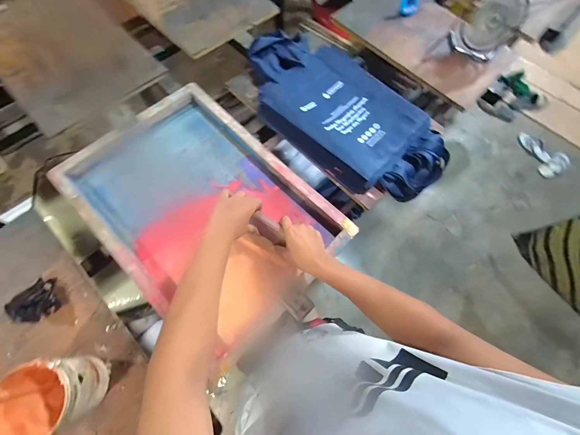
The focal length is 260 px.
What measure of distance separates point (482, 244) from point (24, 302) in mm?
2099

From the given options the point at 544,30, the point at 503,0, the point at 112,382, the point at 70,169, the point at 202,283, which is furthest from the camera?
the point at 544,30

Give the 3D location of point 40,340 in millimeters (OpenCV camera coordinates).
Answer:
(-530, 261, 542)

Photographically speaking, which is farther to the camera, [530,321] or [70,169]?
[530,321]

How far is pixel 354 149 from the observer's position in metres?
0.745

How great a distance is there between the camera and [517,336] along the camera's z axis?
166.4 cm

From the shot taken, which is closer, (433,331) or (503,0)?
(433,331)

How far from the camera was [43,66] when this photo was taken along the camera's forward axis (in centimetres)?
82.0

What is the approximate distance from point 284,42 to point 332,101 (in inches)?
9.76

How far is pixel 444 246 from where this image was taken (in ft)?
5.993

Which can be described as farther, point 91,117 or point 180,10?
point 91,117

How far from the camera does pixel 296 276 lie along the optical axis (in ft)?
1.915

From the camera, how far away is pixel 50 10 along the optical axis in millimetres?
953

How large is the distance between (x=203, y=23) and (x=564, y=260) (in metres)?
1.862

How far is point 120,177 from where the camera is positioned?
68.2 cm

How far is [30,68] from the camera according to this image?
0.809 m

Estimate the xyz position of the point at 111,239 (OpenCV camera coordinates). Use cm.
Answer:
(-41.8, 5.1, 59.8)

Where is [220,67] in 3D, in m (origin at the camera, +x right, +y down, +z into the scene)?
(-0.567, -1.234, 2.097)

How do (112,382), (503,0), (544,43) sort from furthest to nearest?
(544,43)
(503,0)
(112,382)

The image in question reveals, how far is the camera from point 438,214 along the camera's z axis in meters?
1.873

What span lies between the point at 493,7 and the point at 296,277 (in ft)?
3.936

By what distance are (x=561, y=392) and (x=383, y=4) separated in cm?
121.6

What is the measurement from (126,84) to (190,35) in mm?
330
